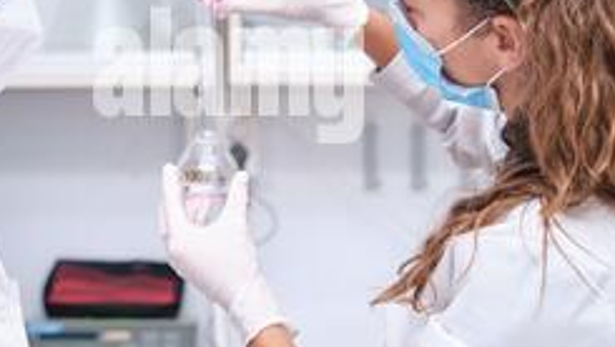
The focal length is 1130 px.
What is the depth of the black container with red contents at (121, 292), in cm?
131.2
